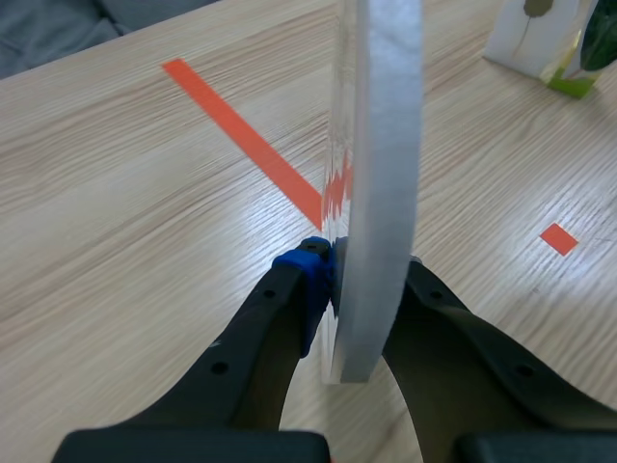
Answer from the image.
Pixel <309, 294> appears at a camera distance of 0.114 m.
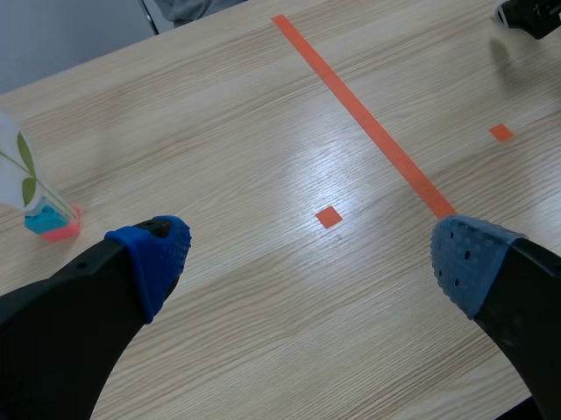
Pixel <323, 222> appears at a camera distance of 0.344 m.
